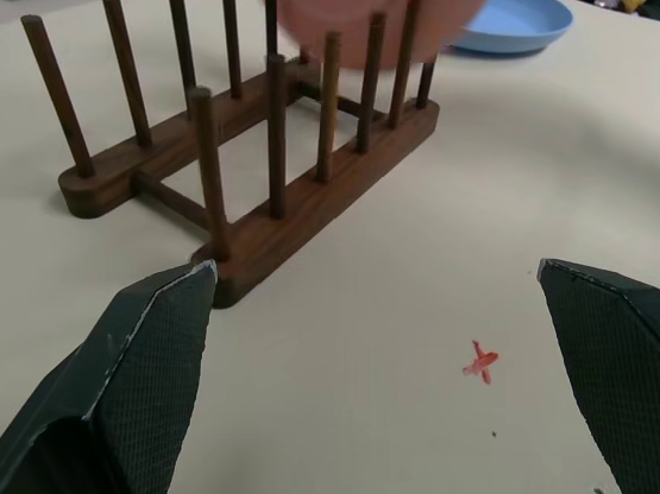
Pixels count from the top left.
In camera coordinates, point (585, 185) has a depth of 30.3 cm.
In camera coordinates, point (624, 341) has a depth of 7.4 cm.
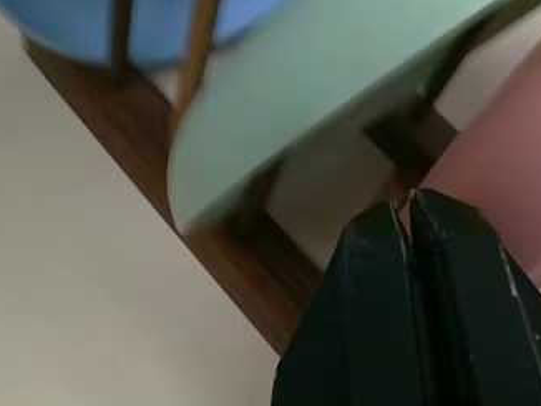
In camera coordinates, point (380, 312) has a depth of 6.7 cm.
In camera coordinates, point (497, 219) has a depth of 9.2 cm.
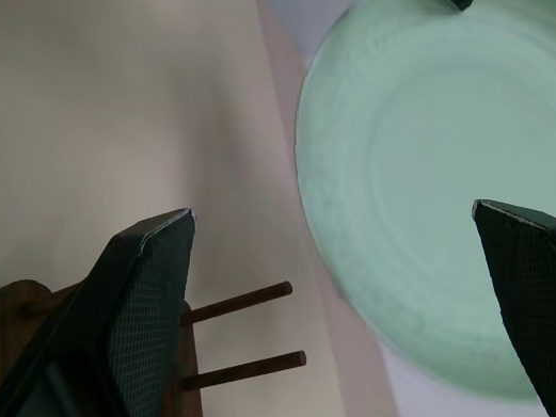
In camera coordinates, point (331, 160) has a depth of 20.2 cm.
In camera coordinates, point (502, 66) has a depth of 22.6 cm.
